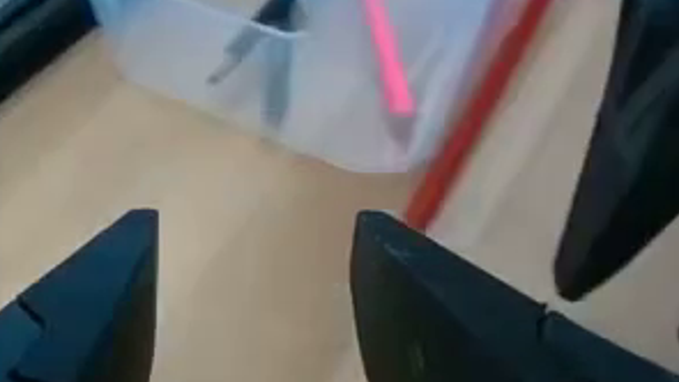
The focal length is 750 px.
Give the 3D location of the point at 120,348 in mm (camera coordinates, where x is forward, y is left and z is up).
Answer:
(75, 22, -16)

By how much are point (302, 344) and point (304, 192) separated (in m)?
0.05

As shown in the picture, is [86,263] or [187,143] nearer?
[86,263]

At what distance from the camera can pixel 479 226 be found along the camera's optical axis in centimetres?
23.7

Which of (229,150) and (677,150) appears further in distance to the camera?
(229,150)

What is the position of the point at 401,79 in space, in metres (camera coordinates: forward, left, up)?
(0.205, -0.016, 0.030)

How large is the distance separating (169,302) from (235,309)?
0.02m

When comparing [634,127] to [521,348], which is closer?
[521,348]

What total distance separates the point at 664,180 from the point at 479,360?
0.10 m

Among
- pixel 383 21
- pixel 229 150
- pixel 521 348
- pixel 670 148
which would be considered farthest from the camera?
pixel 229 150

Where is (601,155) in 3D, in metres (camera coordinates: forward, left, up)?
(0.170, -0.054, 0.008)

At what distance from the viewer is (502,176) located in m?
0.25

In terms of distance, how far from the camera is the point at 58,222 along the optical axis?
22.3 centimetres

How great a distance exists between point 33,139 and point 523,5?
194 millimetres

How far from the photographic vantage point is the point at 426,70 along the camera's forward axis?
0.20 m

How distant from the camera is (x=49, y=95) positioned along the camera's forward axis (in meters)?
0.26

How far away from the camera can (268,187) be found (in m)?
0.24

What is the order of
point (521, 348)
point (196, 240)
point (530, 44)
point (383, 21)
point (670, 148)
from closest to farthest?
1. point (521, 348)
2. point (670, 148)
3. point (383, 21)
4. point (196, 240)
5. point (530, 44)

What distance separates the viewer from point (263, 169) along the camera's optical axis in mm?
243

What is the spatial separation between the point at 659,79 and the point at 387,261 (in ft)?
0.28

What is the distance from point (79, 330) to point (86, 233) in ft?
0.54

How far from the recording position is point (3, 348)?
0.06 m

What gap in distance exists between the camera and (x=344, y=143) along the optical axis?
0.774 feet
